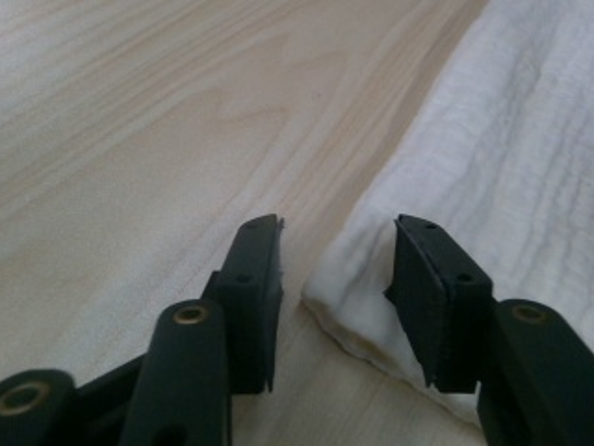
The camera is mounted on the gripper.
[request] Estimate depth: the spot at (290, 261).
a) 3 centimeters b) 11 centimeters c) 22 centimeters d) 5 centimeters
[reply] b)
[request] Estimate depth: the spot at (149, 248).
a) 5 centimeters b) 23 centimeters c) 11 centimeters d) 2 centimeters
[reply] c)
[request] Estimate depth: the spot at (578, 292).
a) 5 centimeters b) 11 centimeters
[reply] b)
